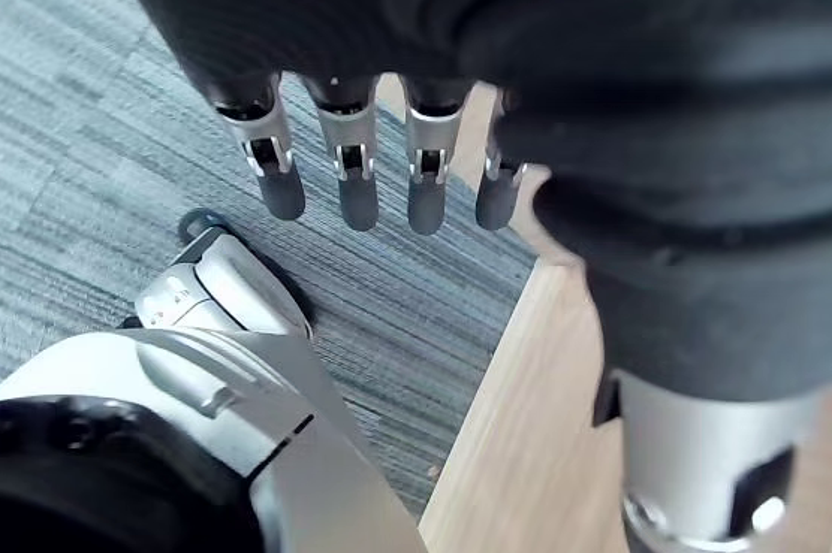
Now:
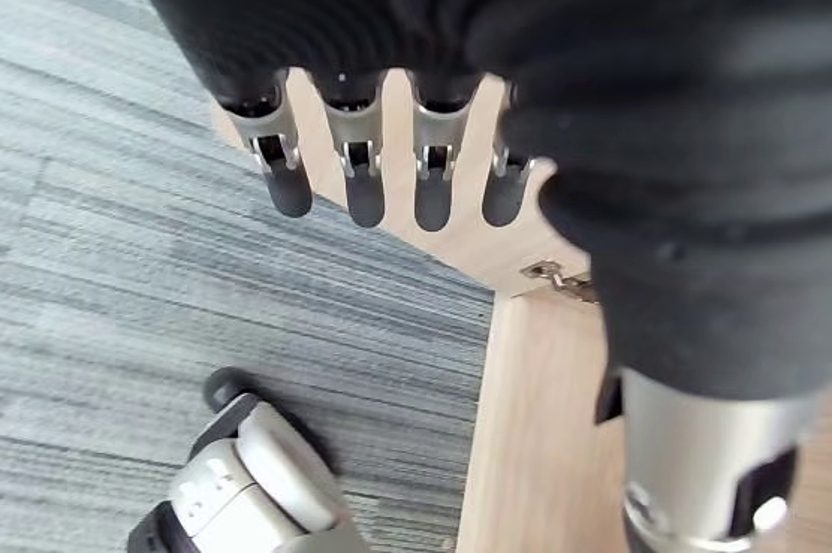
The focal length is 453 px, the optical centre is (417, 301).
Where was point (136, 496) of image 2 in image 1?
hidden
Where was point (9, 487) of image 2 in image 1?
[58, 318]
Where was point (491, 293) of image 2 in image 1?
[533, 257]
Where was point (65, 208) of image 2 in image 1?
[160, 71]
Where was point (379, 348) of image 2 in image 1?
[414, 282]
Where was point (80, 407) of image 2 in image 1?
[135, 262]
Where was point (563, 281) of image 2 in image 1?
hidden
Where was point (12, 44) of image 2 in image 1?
out of view
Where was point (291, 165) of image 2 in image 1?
on the gripper
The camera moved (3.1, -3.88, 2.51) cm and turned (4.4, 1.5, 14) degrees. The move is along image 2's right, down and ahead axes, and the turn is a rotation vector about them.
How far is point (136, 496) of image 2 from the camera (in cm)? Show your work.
In image 1: hidden, so can't triangulate
Depth by eye ≈ 49.8 cm
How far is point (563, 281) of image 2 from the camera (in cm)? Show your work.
In image 1: hidden, so can't triangulate
Depth by eye ≈ 51.7 cm
